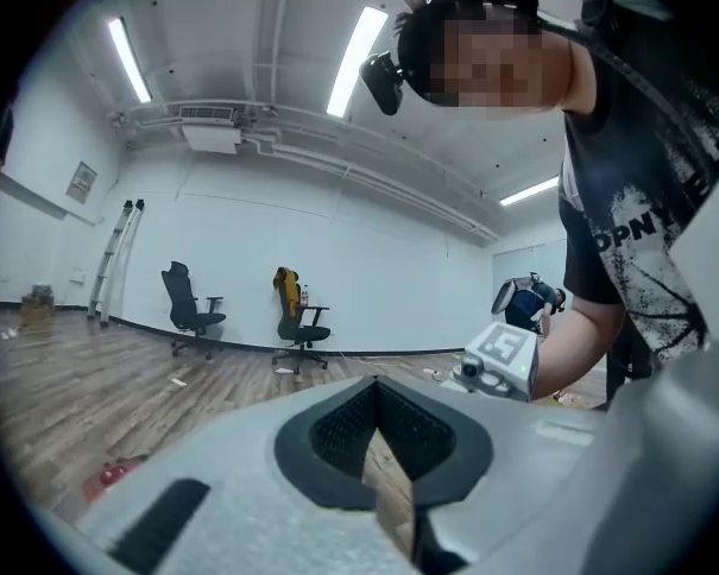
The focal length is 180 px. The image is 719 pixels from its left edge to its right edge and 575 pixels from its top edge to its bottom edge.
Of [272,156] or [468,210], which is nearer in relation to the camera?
[272,156]

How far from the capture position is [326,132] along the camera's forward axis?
8.223 ft

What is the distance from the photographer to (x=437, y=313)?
3609mm

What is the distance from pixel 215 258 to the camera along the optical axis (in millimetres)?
2437

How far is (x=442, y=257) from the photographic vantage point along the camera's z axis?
376.1cm

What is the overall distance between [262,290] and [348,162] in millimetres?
2621

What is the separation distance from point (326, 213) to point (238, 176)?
5.701 feet

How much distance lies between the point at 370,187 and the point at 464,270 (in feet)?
9.472

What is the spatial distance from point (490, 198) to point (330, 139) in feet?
12.482

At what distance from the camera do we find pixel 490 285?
4.260m

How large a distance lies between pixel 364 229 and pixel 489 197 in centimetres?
322.4

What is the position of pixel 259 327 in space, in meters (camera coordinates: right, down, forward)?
(-1.547, 0.608, 2.569)

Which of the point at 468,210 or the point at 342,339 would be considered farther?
the point at 468,210

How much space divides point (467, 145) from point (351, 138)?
2.088 m

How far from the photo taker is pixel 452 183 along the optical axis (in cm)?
338.0

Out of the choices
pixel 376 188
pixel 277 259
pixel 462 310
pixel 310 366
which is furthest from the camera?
pixel 462 310

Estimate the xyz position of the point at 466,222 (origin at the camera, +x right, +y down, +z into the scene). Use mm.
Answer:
(2580, -1597, 3821)

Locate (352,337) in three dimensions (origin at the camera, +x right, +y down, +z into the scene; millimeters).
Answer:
(-126, 865, 3006)

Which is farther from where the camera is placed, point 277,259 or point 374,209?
point 374,209

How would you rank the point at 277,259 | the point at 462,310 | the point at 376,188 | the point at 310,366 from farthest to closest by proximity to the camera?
the point at 462,310
the point at 376,188
the point at 277,259
the point at 310,366

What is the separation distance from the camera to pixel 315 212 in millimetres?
2963

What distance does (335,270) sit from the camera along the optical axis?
3012mm

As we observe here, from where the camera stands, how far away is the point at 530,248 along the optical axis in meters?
3.099
